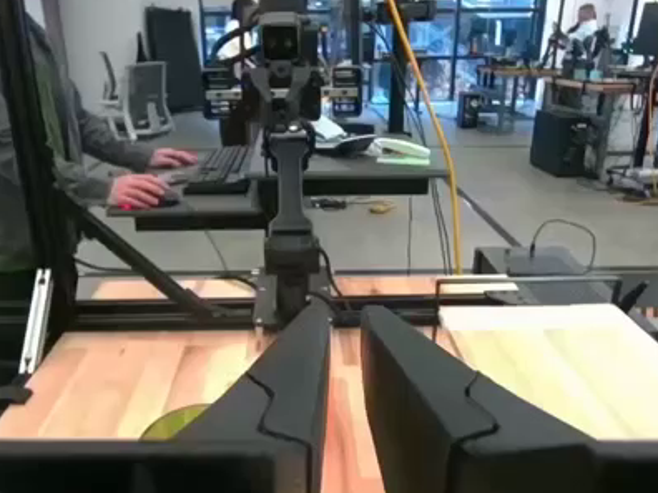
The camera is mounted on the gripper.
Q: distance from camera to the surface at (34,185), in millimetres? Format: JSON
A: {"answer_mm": 728}
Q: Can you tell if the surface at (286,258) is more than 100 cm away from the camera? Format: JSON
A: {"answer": false}
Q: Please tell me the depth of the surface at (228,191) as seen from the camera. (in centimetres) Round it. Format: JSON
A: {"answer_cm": 128}
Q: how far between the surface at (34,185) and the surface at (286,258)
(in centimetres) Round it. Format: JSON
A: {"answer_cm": 37}
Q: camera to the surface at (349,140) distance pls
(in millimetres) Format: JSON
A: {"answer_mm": 1272}
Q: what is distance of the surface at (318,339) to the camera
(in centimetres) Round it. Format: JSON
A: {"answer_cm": 9}
